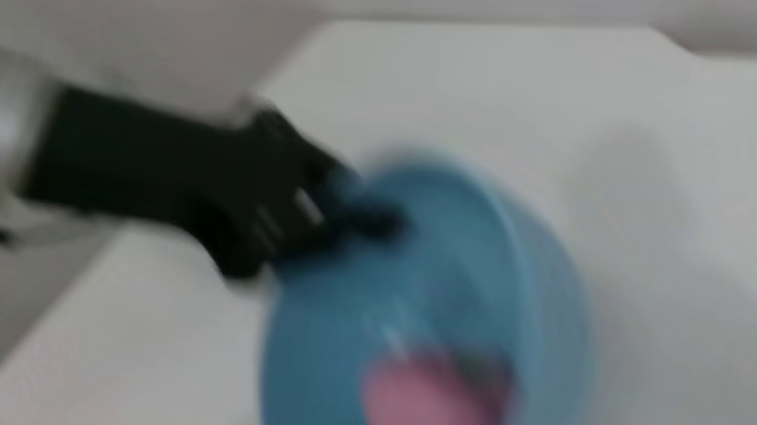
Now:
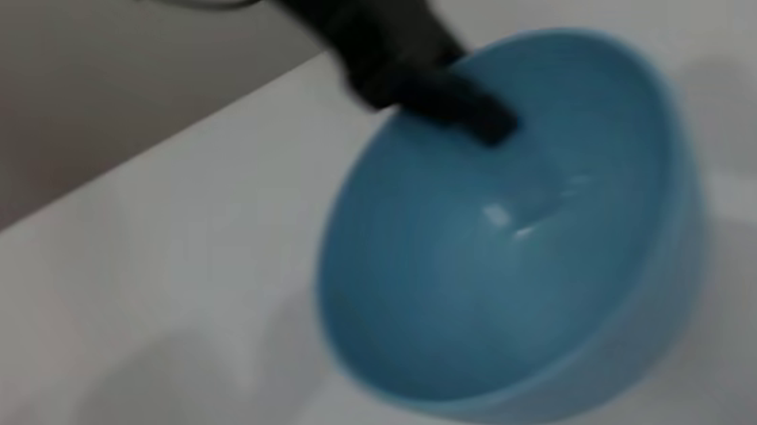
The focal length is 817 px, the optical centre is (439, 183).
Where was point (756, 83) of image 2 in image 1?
[460, 149]
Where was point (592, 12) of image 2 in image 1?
[338, 141]
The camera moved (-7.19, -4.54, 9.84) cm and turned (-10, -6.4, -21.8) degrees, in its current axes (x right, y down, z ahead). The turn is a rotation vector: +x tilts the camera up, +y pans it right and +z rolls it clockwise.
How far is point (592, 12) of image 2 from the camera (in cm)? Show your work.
In image 1: (338, 141)
Lens distortion: small
With the camera's turn undone = (338, 141) rotated by (10, 6.4, 21.8) degrees = (477, -19)
Shift in x = 477 - 592 = -115 px
Pixels from centre = 477 - 439 = 38 px
Depth = (focal length * move right - pixels from centre * move ahead) / shift = (817 * (-7.19) - 38 * 9.84) / (-115) = (-5874.23 - 373.92) / (-115) = -6248.15 / (-115) = 54.3 cm
